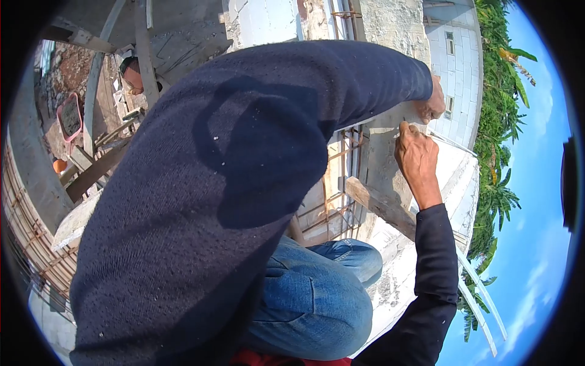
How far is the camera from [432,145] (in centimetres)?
25.0

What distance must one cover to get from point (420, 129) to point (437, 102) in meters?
0.11

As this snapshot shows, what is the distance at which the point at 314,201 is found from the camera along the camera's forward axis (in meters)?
0.68

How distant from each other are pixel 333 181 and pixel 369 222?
0.28 m

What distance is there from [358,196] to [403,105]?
1.048ft

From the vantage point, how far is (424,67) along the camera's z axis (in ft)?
0.54

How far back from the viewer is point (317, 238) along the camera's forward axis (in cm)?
80.0

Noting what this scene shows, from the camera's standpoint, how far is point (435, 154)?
254 millimetres

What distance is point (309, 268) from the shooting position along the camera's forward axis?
18.3 centimetres

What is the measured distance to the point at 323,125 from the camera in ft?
0.33

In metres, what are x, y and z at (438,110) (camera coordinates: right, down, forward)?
(0.257, -0.129, 0.230)

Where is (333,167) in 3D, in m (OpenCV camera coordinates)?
(0.157, -0.063, 0.669)

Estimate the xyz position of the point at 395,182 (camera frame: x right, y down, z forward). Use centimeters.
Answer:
(28.1, -0.6, 44.5)

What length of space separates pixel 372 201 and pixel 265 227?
510mm

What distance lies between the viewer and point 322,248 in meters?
0.46

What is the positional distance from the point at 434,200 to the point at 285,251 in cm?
26.7

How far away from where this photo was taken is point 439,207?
0.25m

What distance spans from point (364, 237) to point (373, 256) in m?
0.54
